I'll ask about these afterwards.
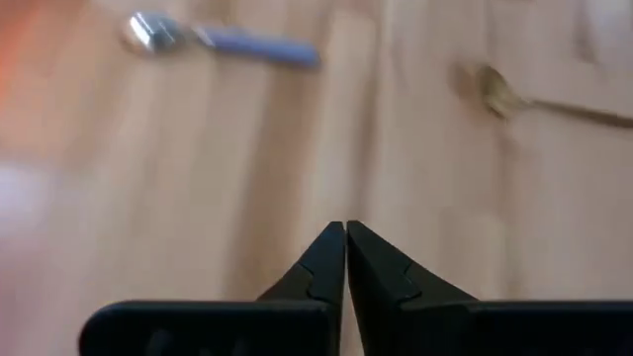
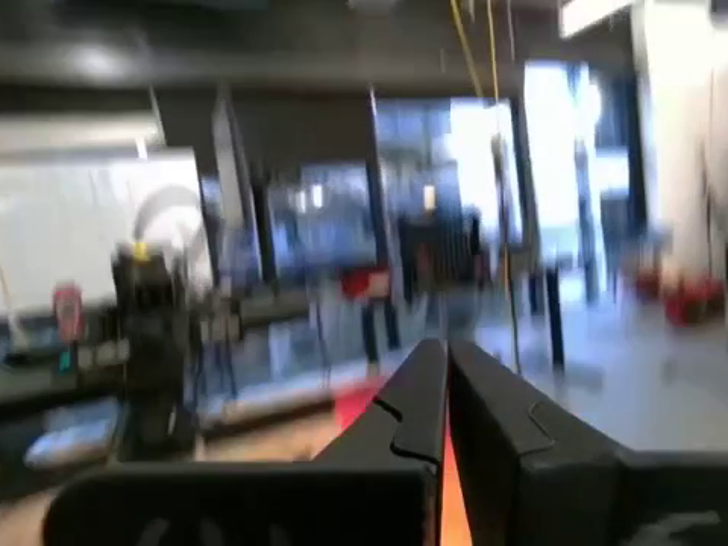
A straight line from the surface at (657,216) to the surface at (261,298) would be 392.0 cm long.
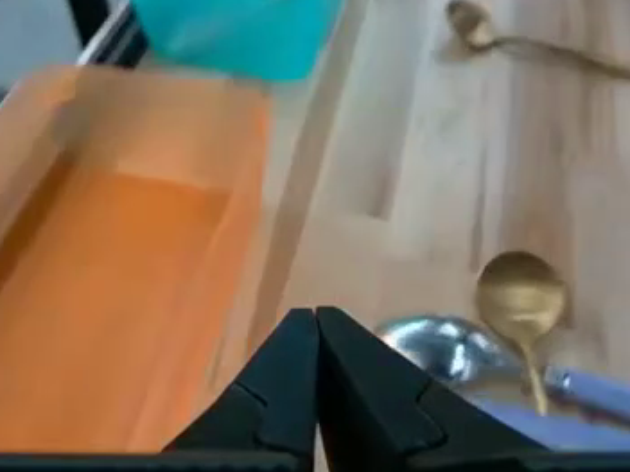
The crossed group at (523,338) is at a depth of 26.9 cm.
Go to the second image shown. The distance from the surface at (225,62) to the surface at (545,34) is 251.2 cm.
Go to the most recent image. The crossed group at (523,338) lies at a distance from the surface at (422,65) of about 20.0 cm.
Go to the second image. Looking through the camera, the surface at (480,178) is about 381.0 cm away.
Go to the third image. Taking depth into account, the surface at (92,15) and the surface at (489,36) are 30.0 cm apart.
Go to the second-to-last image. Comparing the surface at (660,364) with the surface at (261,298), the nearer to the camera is the surface at (261,298).
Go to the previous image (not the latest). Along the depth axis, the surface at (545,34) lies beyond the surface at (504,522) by 380.8 cm.
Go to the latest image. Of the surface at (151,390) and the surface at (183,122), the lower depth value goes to the surface at (151,390).
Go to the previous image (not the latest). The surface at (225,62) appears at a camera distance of 322.7 cm.
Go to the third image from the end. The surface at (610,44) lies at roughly 27.1 cm from the camera.
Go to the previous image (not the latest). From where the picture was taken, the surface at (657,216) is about 397.7 cm away.
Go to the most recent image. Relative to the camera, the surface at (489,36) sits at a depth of 40.5 cm.
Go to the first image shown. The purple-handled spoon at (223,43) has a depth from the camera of 25.9 cm.
